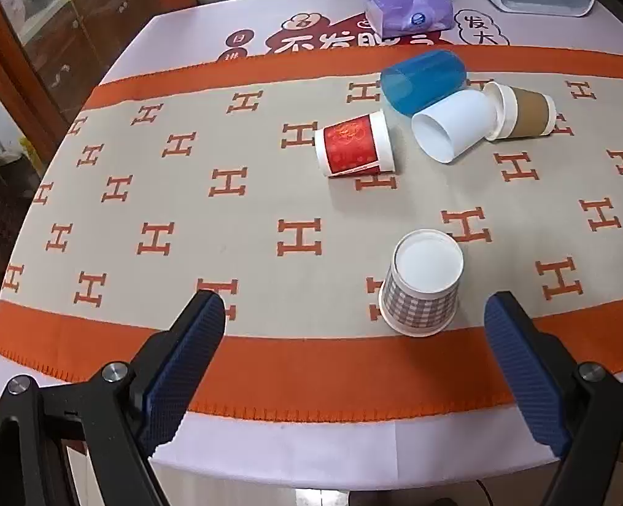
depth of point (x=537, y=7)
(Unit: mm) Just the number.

561

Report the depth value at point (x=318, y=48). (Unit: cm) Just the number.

58.1

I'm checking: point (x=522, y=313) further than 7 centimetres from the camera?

yes

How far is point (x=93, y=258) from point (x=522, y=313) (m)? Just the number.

0.488

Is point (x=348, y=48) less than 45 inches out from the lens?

yes

